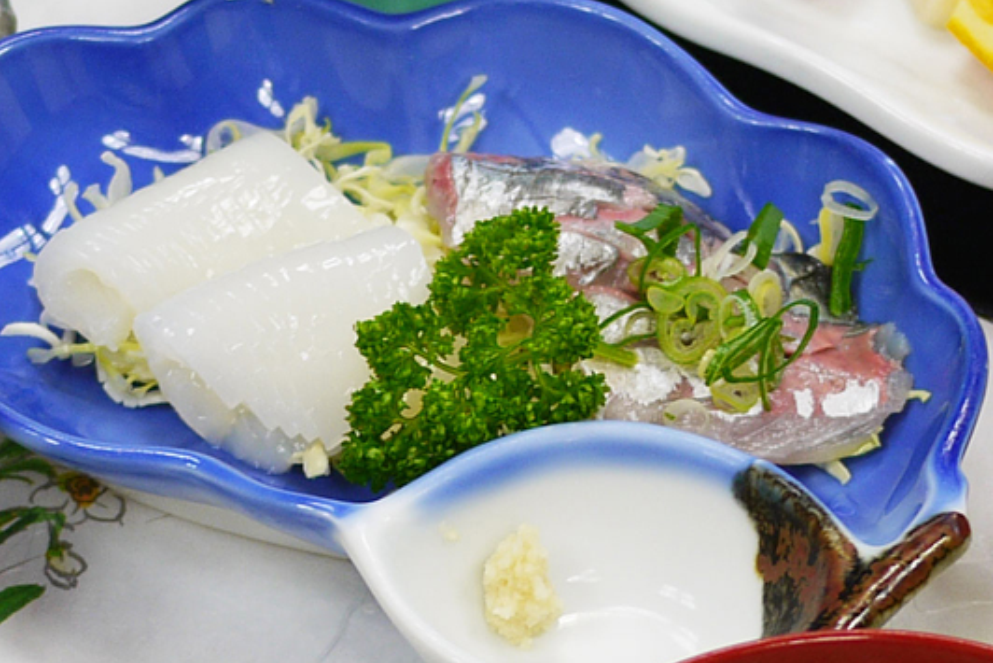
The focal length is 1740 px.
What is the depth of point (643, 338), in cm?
31.6
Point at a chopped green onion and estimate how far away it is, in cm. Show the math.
Position in the image: (846, 268)
Edges: (837, 316), (853, 219)
Apparent span = sqrt((853 - 837)**2 + (316 - 219)**2) = 98 px
True span ~ 1.9 cm
Depth = focal length * true span / apparent span = 1740 * 1.9 / 98 = 33.7 cm
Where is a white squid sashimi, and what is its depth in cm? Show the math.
Position in the image: (187, 234)
Edges: (41, 297), (321, 178)
Apparent span = sqrt((321 - 41)**2 + (297 - 178)**2) = 304 px
True span ~ 5.6 cm
Depth = focal length * true span / apparent span = 1740 * 5.6 / 304 = 32.1 cm
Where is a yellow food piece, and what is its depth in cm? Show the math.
Position in the image: (519, 589)
Edges: (517, 529), (521, 647)
Apparent span = sqrt((521 - 517)**2 + (647 - 529)**2) = 118 px
True span ~ 1.9 cm
Depth = focal length * true span / apparent span = 1740 * 1.9 / 118 = 28.0 cm
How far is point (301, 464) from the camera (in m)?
0.309
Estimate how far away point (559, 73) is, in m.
0.369
